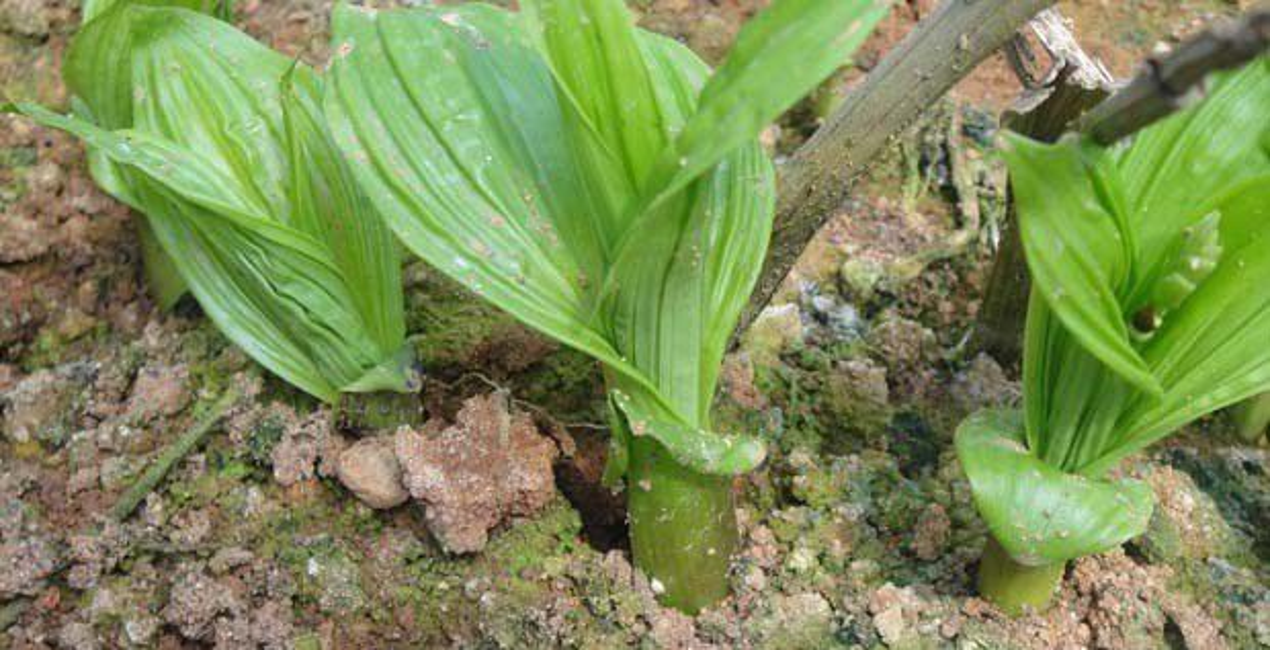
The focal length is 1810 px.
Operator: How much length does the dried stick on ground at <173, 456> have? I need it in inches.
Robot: 1.3 inches.
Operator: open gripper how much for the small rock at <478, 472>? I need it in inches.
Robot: 0.9 inches.
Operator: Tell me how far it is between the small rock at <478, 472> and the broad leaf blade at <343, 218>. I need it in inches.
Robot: 2.0 inches.
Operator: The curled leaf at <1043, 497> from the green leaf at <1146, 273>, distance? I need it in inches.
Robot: 1.4 inches.
